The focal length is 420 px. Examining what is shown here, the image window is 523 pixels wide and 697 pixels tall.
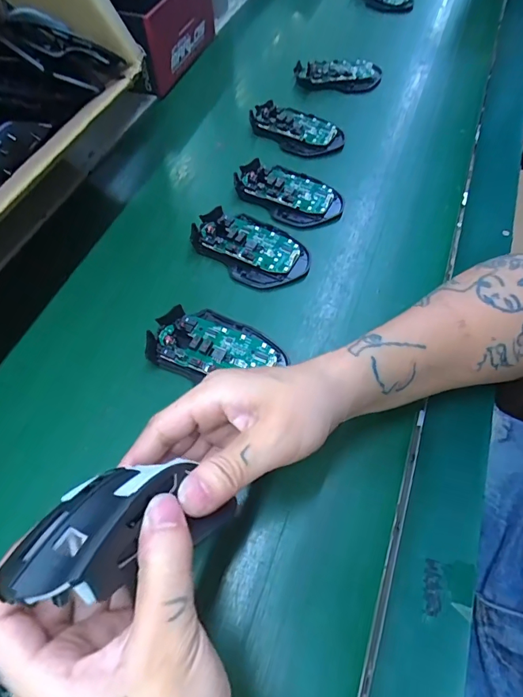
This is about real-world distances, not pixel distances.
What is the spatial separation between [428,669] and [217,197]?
433 mm

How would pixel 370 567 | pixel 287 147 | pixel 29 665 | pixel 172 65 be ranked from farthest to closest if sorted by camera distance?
pixel 172 65, pixel 287 147, pixel 370 567, pixel 29 665

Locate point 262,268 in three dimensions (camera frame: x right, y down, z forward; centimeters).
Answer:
(0.1, -7.4, 39.5)

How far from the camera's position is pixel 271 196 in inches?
17.31

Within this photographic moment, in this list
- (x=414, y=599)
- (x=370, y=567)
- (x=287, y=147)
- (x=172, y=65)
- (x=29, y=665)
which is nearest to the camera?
(x=29, y=665)

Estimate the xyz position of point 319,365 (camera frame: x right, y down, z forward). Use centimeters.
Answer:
(3.5, 1.0, 25.6)

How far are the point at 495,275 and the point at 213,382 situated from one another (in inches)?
8.42

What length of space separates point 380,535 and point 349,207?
0.317 m

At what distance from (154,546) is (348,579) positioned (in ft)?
0.598

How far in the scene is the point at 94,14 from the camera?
1.157 feet

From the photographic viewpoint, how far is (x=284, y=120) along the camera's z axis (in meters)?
0.500

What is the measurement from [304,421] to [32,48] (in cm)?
37.9

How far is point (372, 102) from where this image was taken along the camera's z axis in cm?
55.5

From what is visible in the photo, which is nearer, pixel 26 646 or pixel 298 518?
pixel 26 646

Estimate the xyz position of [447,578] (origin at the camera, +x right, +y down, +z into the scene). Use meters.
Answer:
(0.118, 0.147, 0.270)

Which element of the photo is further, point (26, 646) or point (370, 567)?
point (370, 567)

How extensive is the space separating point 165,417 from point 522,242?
0.775 meters

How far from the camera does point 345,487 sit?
1.057ft

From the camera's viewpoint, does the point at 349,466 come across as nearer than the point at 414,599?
No

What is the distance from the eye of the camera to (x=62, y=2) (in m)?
0.355

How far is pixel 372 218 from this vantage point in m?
0.439

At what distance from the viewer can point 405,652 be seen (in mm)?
254

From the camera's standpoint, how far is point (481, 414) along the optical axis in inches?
12.90
